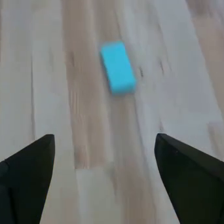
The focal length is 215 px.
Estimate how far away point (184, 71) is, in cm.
26.5
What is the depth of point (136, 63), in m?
0.272
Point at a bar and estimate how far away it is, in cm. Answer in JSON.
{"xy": [118, 67], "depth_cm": 25.5}
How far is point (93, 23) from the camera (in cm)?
29.5
